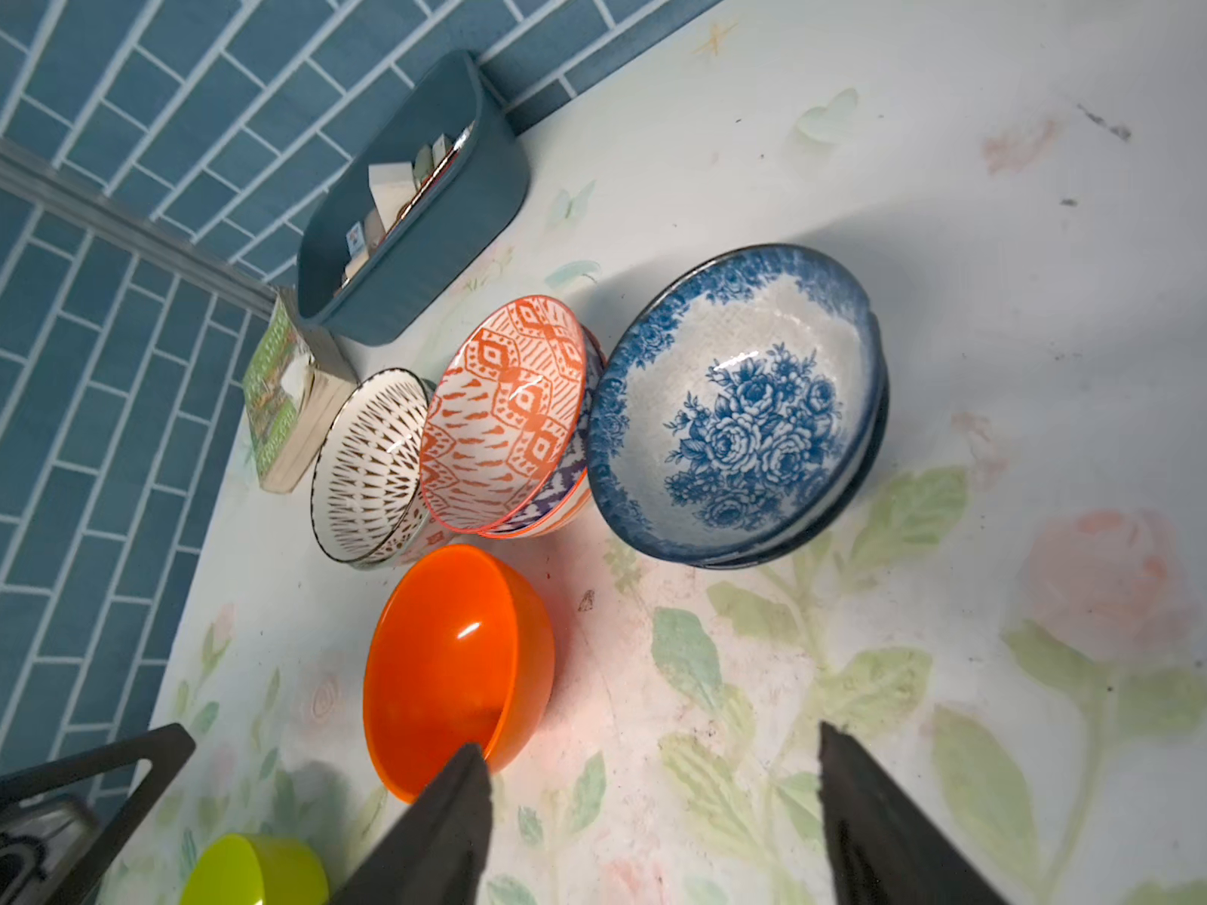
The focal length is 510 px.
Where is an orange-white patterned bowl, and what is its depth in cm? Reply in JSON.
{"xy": [512, 385], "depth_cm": 30.8}
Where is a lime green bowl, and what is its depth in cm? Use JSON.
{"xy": [231, 878], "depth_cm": 31.8}
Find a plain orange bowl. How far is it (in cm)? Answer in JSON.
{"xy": [462, 648], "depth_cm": 29.1}
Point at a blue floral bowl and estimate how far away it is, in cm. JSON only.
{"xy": [744, 385], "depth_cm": 23.7}
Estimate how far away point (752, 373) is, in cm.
23.4
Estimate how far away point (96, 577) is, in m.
0.563
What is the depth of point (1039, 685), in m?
0.177
